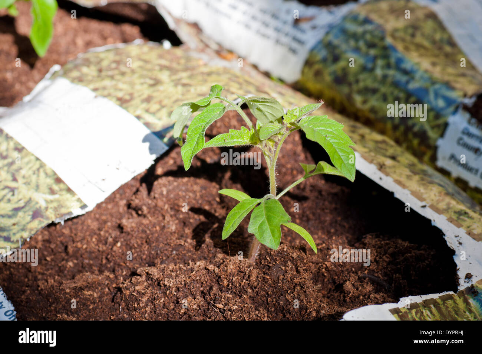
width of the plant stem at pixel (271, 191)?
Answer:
4 millimetres
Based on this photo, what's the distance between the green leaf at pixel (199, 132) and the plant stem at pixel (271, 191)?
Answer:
59 millimetres
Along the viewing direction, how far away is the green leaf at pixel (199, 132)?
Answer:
299 millimetres
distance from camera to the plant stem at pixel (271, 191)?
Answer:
330 millimetres
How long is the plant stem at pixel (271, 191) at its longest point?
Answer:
74 millimetres
